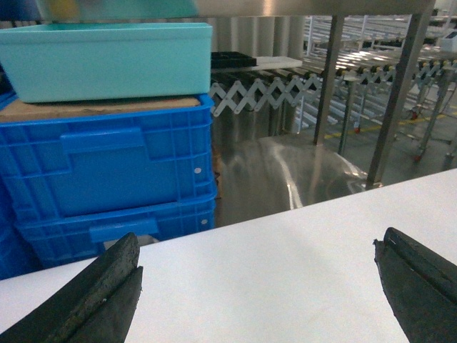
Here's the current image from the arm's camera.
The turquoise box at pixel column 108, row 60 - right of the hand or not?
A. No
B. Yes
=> A. No
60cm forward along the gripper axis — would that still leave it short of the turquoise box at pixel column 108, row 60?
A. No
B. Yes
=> A. No
